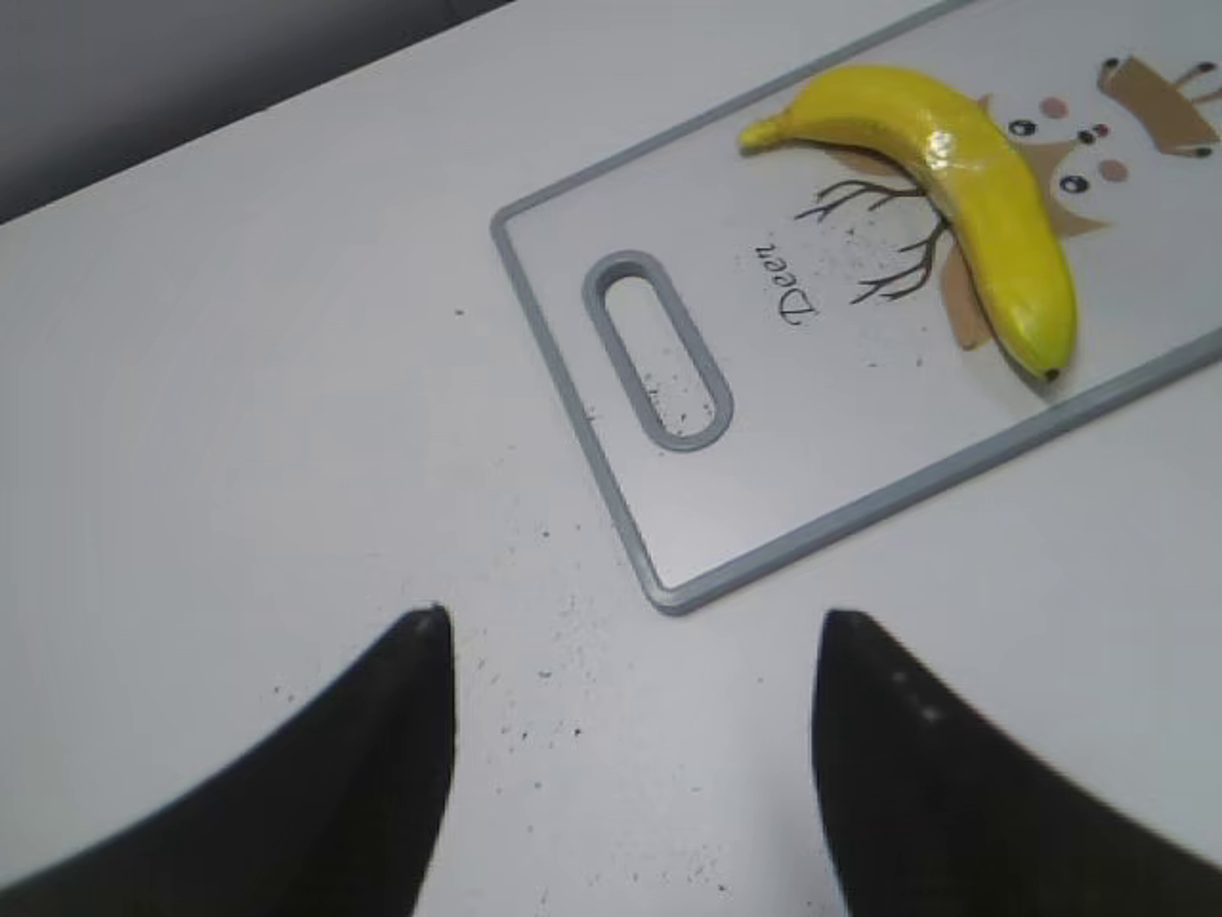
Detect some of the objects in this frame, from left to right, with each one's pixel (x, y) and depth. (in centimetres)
1. white cutting board: [839, 415]; 38.4 cm
2. yellow banana: [938, 134]; 39.3 cm

